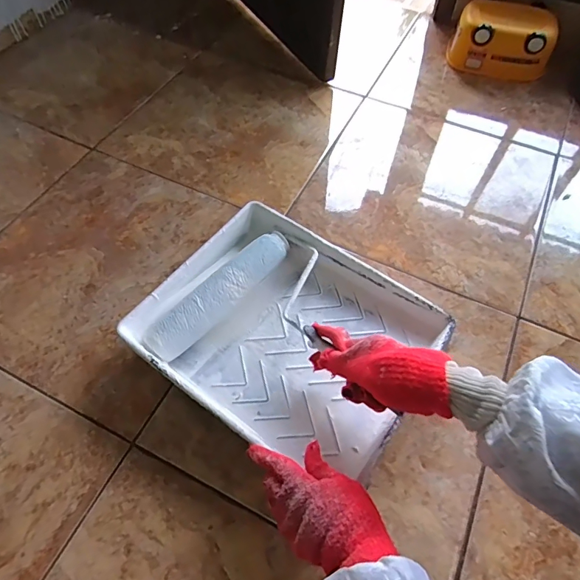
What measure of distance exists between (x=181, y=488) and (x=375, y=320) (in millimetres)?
325

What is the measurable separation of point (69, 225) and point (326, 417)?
53.3 centimetres

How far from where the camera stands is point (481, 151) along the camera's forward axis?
1262 millimetres

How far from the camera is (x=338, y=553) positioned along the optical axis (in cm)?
38.8

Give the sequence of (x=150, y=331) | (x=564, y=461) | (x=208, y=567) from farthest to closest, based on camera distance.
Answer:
(x=150, y=331), (x=208, y=567), (x=564, y=461)

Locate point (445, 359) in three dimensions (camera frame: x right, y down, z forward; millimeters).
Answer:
(151, 67, 410)

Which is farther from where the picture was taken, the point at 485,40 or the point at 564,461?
the point at 485,40

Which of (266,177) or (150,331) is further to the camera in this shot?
(266,177)

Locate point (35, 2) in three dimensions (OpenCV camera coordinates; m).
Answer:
(-0.601, -0.680, 1.002)

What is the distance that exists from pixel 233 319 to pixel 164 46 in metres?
0.75

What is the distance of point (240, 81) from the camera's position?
3.058ft

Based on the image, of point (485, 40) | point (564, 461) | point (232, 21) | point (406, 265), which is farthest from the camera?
point (232, 21)

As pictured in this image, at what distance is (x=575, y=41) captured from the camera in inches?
34.33

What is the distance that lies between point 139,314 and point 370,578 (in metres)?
0.40

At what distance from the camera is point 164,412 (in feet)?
1.82

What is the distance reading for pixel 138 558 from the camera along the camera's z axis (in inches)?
18.79

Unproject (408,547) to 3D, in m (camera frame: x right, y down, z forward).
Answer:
(0.135, 0.293, 0.486)

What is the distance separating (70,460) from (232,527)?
0.709ft

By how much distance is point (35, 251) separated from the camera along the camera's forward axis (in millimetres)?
688

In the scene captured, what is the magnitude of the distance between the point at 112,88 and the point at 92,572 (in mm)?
885

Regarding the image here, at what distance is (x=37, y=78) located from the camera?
93.0 cm

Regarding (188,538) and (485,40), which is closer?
(188,538)

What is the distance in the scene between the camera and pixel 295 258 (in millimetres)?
641
